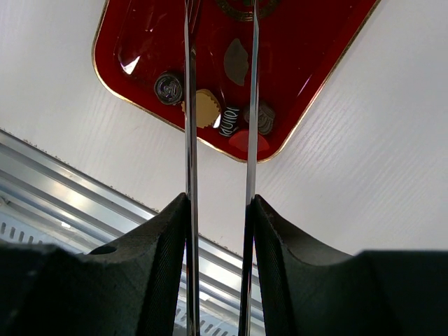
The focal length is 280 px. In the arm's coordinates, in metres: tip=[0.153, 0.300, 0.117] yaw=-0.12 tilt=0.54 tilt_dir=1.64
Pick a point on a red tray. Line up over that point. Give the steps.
Red tray: pixel (305, 34)
Going straight down, the gripper lands at: (233, 156)
Offset right in the picture ≈ 0.051 m
Offset up in the picture ≈ 0.093 m
Picture right, in the arm's axes = (cos(yaw), sin(yaw)) = (cos(-0.12), sin(-0.12)) = (0.993, -0.120)
Picture up, in the arm's axes = (-sin(yaw), cos(yaw)) = (0.120, 0.993)
Move = offset right × picture right + offset up × picture up = 0.051 × (0.993, -0.120) + 0.093 × (0.120, 0.993) = (0.062, 0.086) m
Target = tip + move = (0.153, 0.300) + (0.062, 0.086) = (0.215, 0.386) m
Length of the move = √(0.062² + 0.086²) = 0.106 m
Lined up before moving (within 0.02 m)? 0.106 ≥ 0.02, so no
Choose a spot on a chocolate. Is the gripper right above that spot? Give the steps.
Chocolate: pixel (169, 87)
Going straight down, the gripper lands at: (233, 156)
Offset right in the picture ≈ -0.052 m
Offset up in the picture ≈ 0.054 m
Picture right, in the arm's axes = (cos(yaw), sin(yaw)) = (cos(-0.12), sin(-0.12)) = (0.993, -0.120)
Picture up, in the arm's axes = (-sin(yaw), cos(yaw)) = (0.120, 0.993)
Move = offset right × picture right + offset up × picture up = -0.052 × (0.993, -0.120) + 0.054 × (0.120, 0.993) = (-0.045, 0.060) m
Target = tip + move = (0.153, 0.300) + (-0.045, 0.060) = (0.108, 0.360) m
Length of the move = √((-0.045)² + 0.060²) = 0.075 m
Lined up (within 0.02 m)? 0.075 ≥ 0.02, so no
